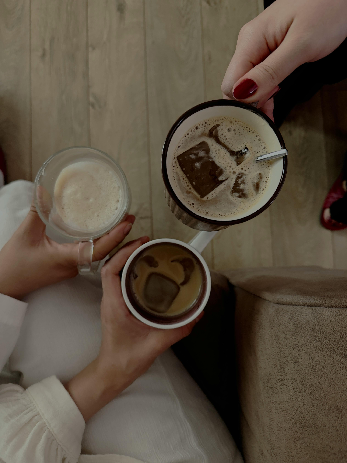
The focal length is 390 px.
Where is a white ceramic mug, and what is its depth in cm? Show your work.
Position in the image: (195, 306)
Edges: (142, 321), (214, 231)
Apparent size = sqrt((214 - 142)^2 + (321 - 231)^2) = 115 px
Physical size ≈ 9.4 cm
Depth = focal length * physical size / apparent size = 390 * 9.4 / 115 = 31.9 cm
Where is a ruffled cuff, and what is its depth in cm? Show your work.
Position in the image: (59, 414)
Edges: (42, 380), (80, 453)
Apparent size = sqrt((80 - 42)^2 + (453 - 380)^2) = 82 px
Physical size ≈ 7.5 cm
Depth = focal length * physical size / apparent size = 390 * 7.5 / 82 = 35.7 cm
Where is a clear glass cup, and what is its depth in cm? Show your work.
Position in the image: (51, 208)
Edges: (67, 148), (90, 272)
Apparent size = sqrt((90 - 67)^2 + (272 - 148)^2) = 126 px
Physical size ≈ 11.7 cm
Depth = focal length * physical size / apparent size = 390 * 11.7 / 126 = 36.2 cm
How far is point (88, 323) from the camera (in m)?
0.393
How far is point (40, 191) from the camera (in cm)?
34.9
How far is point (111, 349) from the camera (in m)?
0.356
